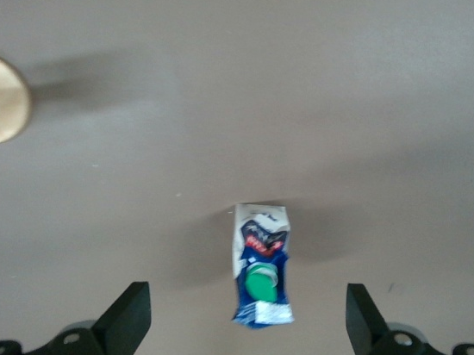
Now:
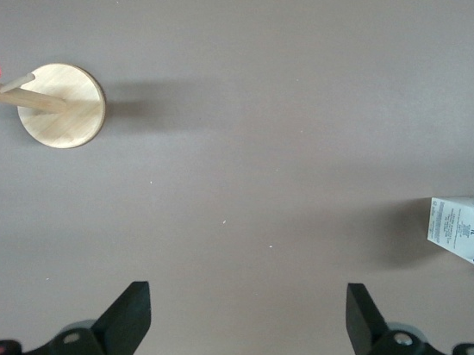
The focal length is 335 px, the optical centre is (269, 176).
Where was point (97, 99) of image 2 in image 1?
[16, 86]
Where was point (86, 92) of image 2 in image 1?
[2, 80]
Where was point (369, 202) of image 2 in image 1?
[325, 153]
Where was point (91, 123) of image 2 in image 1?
[17, 113]
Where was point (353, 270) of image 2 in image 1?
[318, 225]
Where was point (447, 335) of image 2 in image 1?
[421, 274]
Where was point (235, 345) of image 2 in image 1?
[212, 312]
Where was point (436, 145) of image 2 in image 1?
[389, 83]
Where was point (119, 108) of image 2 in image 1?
[44, 91]
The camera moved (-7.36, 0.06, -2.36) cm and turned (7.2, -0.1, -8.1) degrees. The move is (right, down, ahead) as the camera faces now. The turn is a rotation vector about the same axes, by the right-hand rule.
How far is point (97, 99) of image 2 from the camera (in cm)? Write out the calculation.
Same point in image 1: (16, 86)
Lens distortion: small
Without the rotation = (16, 86) rotated by (-7.2, 0.1, 8.1) degrees = (37, 97)
Parallax in x = 37 - 97 = -60 px
Pixels from centre = 37 - 269 = -232 px
Depth = (focal length * move right - pixels from centre * move ahead) / parallax = (335 * (-7.36) - (-232) * (-2.36)) / (-60) = (-2465.6 - 547.52) / (-60) = -3013.12 / (-60) = 50.2 cm
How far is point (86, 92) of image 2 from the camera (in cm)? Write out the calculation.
Same point in image 1: (2, 80)
Lens distortion: small
Without the rotation = (2, 80) rotated by (-7.2, 0.1, 8.1) degrees = (25, 89)
Parallax in x = 25 - 86 = -61 px
Pixels from centre = 25 - 269 = -244 px
Depth = (focal length * move right - pixels from centre * move ahead) / parallax = (335 * (-7.36) - (-244) * (-2.36)) / (-61) = (-2465.6 - 575.84) / (-61) = -3041.44 / (-61) = 49.9 cm
